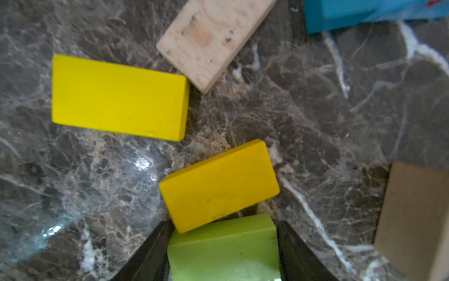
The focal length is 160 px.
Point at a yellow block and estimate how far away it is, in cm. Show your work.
Position in the image: (219, 185)
Edge pixels: (167, 207), (271, 165)
Size in the image = √((271 − 167)² + (207 − 165)²) = 112 px
Physical size ≈ 5.9 cm
Depth = focal length × physical size ÷ size in the image = 160 × 5.9 ÷ 112 = 8.4 cm
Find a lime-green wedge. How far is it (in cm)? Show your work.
Position in the image: (223, 255)
Edge pixels: (167, 254), (278, 247)
Size in the image = √((278 − 167)² + (254 − 247)²) = 111 px
Physical size ≈ 5.8 cm
Depth = focal length × physical size ÷ size in the image = 160 × 5.8 ÷ 111 = 8.4 cm
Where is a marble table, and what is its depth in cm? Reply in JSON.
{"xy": [316, 109], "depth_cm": 9.4}
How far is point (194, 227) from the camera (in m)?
0.09
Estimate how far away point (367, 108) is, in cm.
9.6
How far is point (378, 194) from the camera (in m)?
0.10
